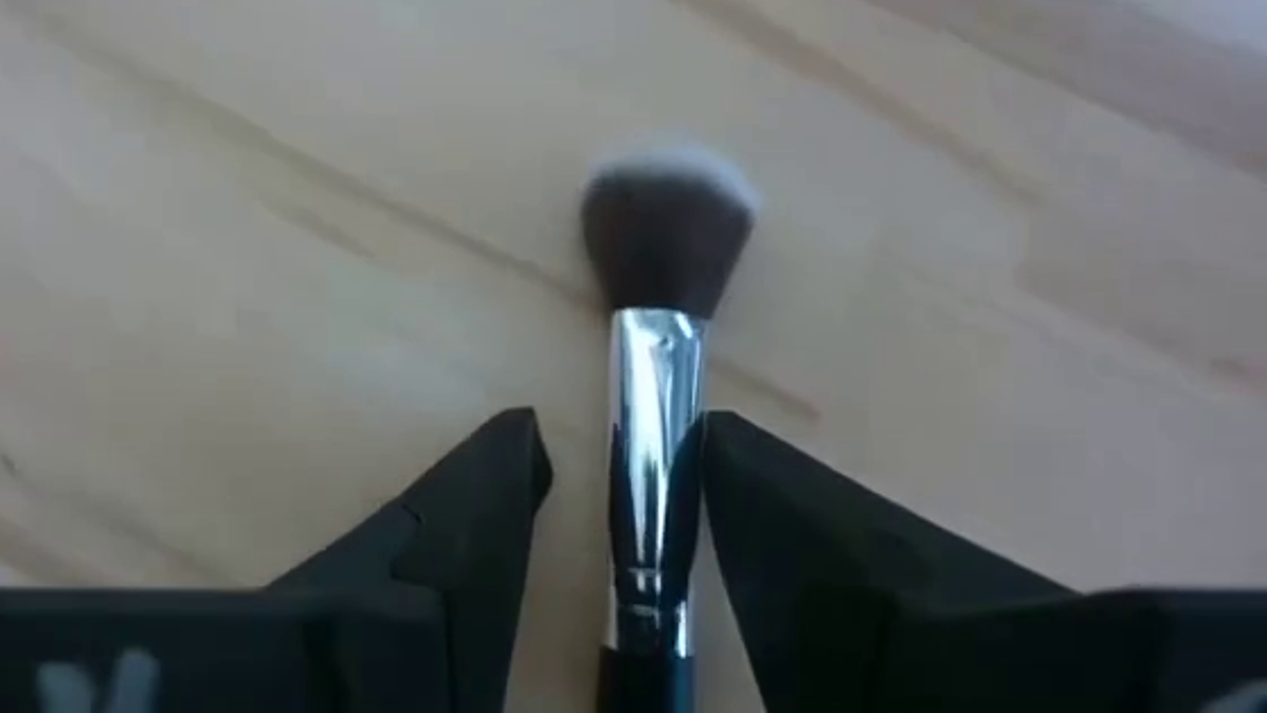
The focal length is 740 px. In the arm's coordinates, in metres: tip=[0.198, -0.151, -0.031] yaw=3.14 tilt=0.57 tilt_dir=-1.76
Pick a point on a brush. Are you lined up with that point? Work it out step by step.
Brush: at (661, 329)
Spot straight below the gripper: (615, 434)
Gap right in the picture ≈ 0.003 m
Gap up in the picture ≈ 0.014 m
Picture right, in the arm's axes = (cos(yaw), sin(yaw)) = (cos(3.14), sin(3.14)) = (-1.000, 0.002)
Picture up, in the arm's axes = (-sin(yaw), cos(yaw)) = (-0.002, -1.000)
Move = gap right × picture right + gap up × picture up = 0.003 × (-1.000, 0.002) + 0.014 × (-0.002, -1.000) = (-0.003, -0.014) m
Goal = tip + move = (0.198, -0.151) + (-0.003, -0.014) = (0.195, -0.165) m
Length of the move = √((-0.003)² + (-0.014)²) = 0.014 m
Lined up (within 0.02 m)? 0.014 < 0.02, so yes
